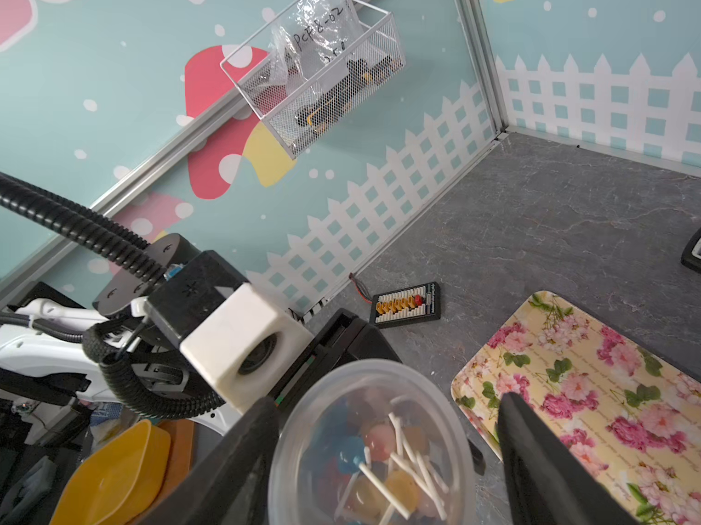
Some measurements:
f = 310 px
[request] fingertips to the flowered tray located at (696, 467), full move in tool frame pls
[reply] 12.2in right, then 9.3in down, then 4.9in forward
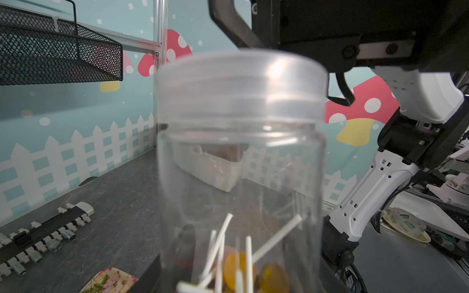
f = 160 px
[request] fingertips to the jar, full move in tool frame pls
[reply] 0.1in right, then 2.3in up, then 0.1in back
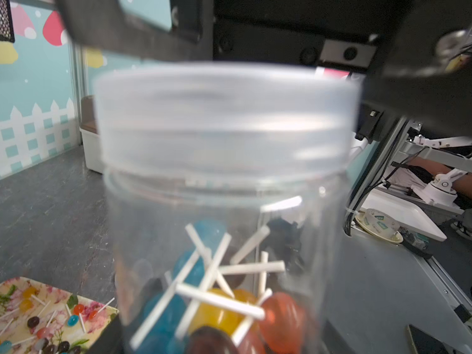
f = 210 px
[request] fingertips to the flowered tray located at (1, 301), full move in tool frame pls
[reply] 13.5in left, then 9.3in down, then 5.9in forward
